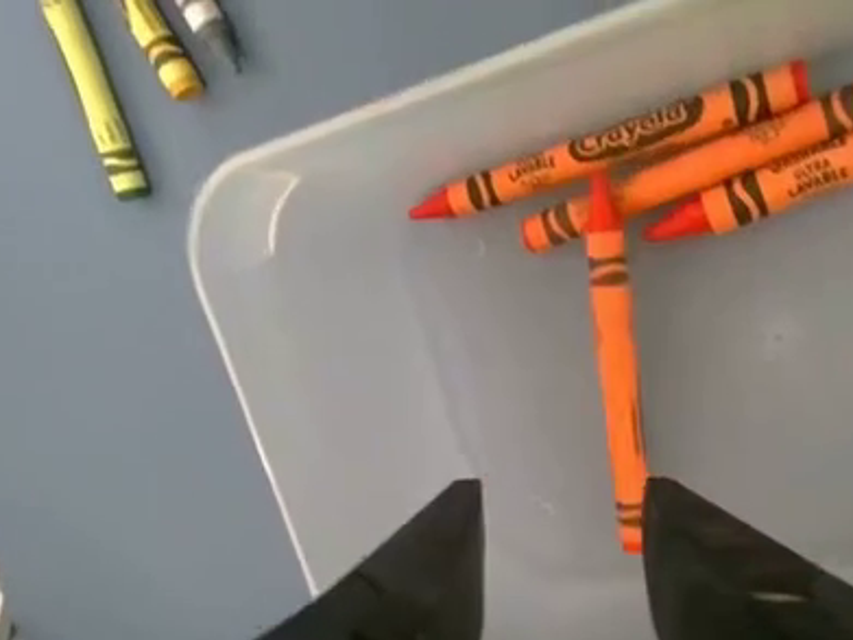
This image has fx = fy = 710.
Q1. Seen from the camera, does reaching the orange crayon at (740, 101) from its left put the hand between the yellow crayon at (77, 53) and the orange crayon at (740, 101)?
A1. Yes.

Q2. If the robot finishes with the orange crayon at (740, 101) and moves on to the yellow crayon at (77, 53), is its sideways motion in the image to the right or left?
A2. Left.

